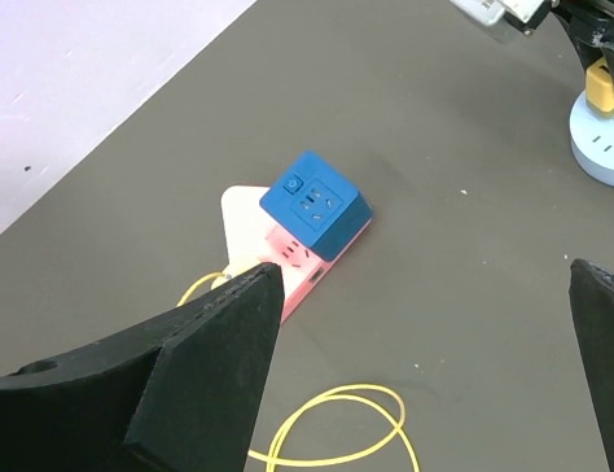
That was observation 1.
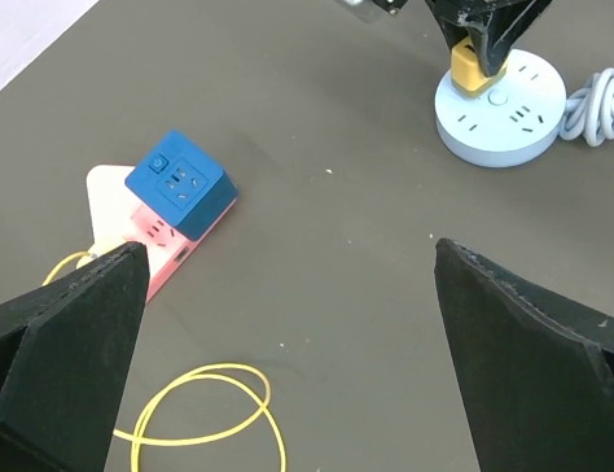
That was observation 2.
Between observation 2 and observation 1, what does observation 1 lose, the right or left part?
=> right
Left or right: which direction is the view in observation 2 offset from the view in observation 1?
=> right
